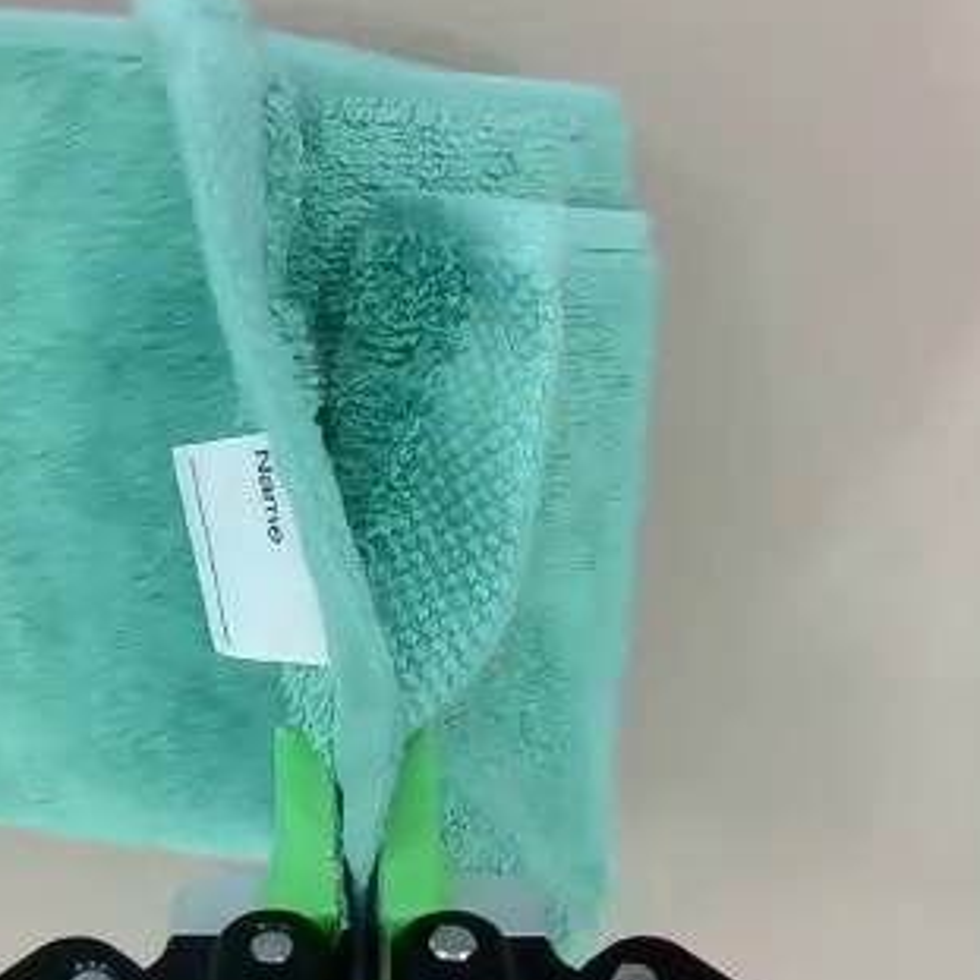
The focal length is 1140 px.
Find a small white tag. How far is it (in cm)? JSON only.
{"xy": [259, 587], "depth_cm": 13.8}
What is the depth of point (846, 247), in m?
0.239
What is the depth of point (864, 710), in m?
0.267
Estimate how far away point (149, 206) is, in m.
0.221
